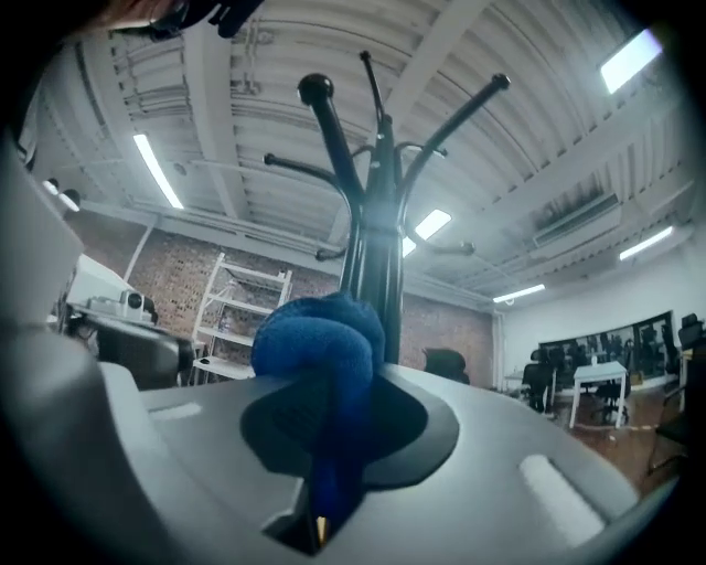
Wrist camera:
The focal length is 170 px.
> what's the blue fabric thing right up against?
the black stand with branching arms
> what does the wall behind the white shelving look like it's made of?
It looks like brick.
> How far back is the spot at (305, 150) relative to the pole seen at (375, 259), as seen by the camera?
About 4.4 ft.
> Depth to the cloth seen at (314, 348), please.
About 0.3 ft.
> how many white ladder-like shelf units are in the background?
just one
